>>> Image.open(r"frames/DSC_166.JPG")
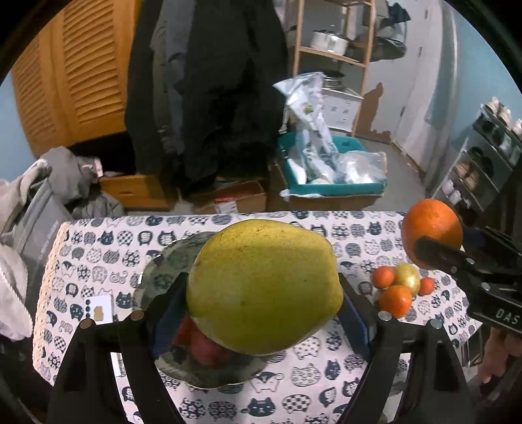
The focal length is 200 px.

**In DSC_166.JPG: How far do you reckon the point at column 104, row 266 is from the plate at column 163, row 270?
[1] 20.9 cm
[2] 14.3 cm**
[2] 14.3 cm

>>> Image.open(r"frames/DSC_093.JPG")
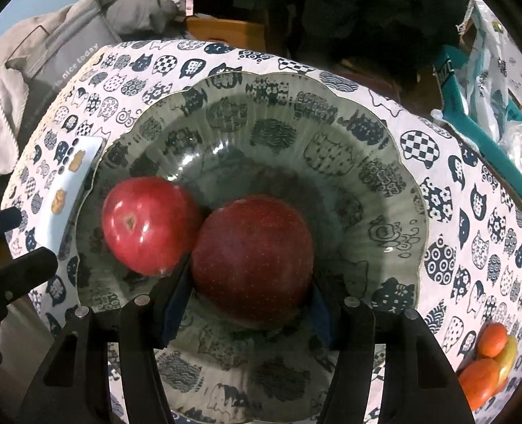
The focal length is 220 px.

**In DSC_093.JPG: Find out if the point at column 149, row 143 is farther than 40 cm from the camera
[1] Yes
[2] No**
[2] No

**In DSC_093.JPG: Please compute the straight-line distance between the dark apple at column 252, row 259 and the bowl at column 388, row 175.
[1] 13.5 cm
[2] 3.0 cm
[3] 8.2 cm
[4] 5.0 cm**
[1] 13.5 cm

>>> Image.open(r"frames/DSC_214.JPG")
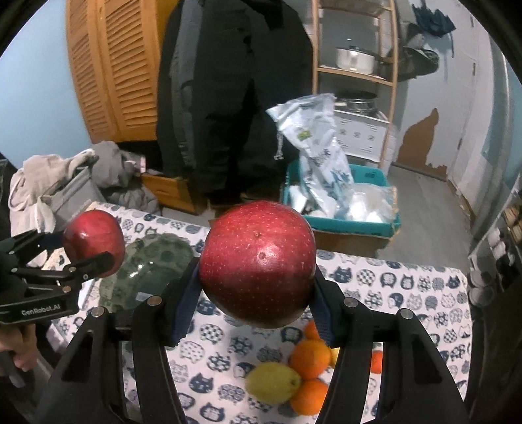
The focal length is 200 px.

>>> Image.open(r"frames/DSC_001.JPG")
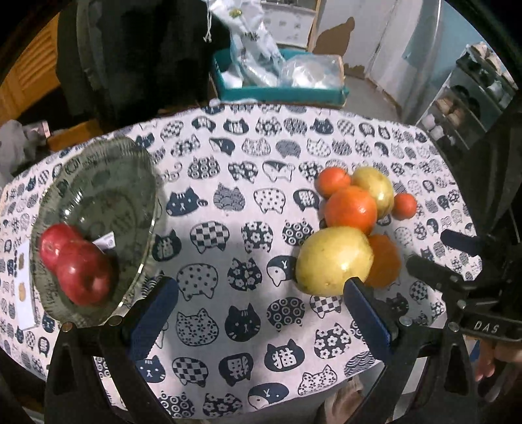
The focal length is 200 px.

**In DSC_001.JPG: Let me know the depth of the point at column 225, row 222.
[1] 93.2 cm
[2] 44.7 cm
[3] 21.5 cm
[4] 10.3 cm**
[3] 21.5 cm

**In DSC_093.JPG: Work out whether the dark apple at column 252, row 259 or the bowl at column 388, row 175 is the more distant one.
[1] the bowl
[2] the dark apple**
[1] the bowl

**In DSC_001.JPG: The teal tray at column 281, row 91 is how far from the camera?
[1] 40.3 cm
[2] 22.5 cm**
[1] 40.3 cm

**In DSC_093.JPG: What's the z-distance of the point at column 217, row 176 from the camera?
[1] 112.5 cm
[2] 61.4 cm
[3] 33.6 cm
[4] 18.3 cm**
[4] 18.3 cm

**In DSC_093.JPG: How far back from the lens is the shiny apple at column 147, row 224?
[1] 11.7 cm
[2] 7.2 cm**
[1] 11.7 cm

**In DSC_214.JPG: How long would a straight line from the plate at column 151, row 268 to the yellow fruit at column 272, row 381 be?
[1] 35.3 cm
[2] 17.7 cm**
[1] 35.3 cm

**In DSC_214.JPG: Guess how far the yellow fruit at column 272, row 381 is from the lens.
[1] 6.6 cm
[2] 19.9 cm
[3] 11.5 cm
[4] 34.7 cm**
[2] 19.9 cm

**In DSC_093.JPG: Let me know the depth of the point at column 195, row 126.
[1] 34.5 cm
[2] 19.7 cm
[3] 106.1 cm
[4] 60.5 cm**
[2] 19.7 cm

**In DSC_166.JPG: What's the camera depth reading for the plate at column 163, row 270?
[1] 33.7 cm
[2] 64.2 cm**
[1] 33.7 cm

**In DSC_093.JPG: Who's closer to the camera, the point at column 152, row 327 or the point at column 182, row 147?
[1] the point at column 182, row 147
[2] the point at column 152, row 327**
[2] the point at column 152, row 327

